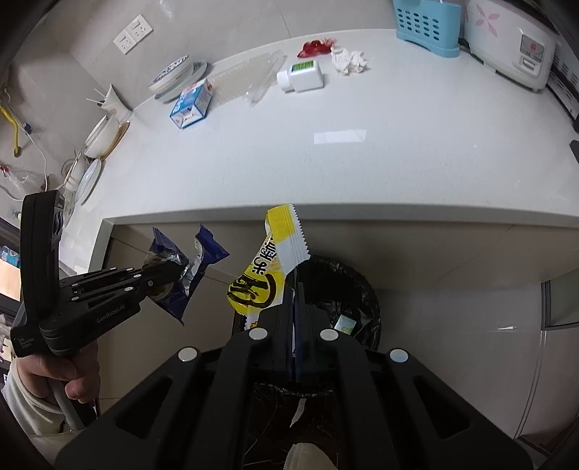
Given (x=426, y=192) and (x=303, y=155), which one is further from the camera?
(x=303, y=155)

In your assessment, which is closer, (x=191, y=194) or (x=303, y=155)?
(x=303, y=155)

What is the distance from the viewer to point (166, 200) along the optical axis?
309 millimetres

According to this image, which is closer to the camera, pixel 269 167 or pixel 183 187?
pixel 269 167

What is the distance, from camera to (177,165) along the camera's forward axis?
336mm

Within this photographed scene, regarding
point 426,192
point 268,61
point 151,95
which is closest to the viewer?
point 426,192

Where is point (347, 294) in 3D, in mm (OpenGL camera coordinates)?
(114, -128, -465)

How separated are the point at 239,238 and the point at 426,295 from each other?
0.842 meters

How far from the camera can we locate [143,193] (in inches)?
13.64

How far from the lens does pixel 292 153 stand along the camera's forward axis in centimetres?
26.1

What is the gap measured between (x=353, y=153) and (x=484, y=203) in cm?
15.9

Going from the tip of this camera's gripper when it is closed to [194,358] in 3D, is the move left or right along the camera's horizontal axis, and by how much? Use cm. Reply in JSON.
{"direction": "left", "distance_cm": 3.5}

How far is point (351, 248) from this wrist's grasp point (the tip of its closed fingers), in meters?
0.293

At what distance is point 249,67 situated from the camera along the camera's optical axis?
411 mm

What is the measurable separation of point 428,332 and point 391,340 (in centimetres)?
17.7

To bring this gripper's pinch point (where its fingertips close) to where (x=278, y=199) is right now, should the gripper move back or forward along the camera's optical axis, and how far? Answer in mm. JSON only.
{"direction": "forward", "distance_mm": 113}

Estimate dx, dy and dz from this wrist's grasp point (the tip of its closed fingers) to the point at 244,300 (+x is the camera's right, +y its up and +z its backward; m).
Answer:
(-0.038, -0.010, -0.024)

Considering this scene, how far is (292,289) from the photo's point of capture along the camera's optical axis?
111 millimetres

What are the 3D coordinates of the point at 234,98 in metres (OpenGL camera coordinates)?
(-0.118, 0.267, -0.365)

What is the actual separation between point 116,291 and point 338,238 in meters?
0.316

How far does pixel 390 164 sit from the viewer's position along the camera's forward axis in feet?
0.711

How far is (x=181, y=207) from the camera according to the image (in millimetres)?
290

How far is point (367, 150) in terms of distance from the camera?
0.759 feet

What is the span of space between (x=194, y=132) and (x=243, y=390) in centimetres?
43.1

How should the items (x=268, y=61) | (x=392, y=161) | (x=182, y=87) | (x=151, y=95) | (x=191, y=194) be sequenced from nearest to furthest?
(x=392, y=161)
(x=191, y=194)
(x=268, y=61)
(x=182, y=87)
(x=151, y=95)

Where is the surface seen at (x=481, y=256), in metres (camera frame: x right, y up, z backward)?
(0.386, -0.044, -0.342)

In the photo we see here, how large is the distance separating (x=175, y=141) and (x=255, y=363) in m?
0.447
